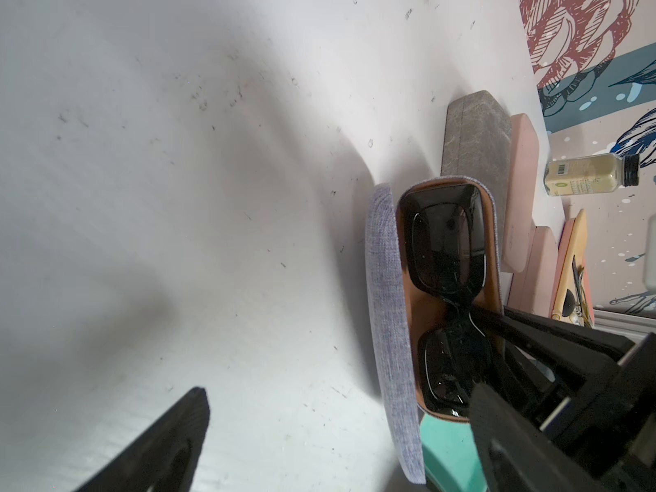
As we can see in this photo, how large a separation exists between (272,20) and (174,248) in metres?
0.115

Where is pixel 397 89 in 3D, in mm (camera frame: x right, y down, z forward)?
(51, -108, 200)

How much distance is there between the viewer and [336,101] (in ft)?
0.541

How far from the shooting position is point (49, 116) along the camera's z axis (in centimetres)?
9.2

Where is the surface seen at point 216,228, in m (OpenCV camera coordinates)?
(-0.050, -0.007, 0.127)

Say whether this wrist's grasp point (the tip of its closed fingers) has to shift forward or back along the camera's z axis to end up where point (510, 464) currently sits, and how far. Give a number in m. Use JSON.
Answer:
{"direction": "back", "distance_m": 0.021}

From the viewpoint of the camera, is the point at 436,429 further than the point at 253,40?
Yes

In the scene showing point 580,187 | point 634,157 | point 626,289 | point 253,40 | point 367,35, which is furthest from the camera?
point 626,289

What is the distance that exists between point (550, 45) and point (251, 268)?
54.1 centimetres

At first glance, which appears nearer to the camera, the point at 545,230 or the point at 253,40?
the point at 253,40

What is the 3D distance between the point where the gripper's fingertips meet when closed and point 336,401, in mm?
90

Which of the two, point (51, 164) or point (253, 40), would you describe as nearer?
point (51, 164)

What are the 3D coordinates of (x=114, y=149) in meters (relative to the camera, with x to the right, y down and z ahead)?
(-0.078, -0.033, 0.103)

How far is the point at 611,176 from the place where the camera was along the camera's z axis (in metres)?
0.375

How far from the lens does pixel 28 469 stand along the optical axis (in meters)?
0.094

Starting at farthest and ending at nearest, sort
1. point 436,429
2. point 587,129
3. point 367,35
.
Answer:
point 587,129 → point 436,429 → point 367,35

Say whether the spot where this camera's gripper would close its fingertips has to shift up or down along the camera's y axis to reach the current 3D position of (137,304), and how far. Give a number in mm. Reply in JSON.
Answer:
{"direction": "up", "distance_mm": 27}

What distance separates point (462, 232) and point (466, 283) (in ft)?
0.095

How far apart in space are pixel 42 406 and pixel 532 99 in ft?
1.827

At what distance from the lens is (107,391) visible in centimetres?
10.6

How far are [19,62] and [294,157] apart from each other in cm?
10.0

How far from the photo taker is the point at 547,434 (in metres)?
0.114

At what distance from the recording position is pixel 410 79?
0.210 m

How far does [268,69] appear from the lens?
0.138 metres

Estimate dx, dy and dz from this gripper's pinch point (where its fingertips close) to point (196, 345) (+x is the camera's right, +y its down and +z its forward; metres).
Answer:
(-0.061, -0.008, 0.028)

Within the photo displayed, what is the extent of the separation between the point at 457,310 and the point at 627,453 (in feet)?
0.266

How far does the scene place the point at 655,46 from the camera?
35.0 cm
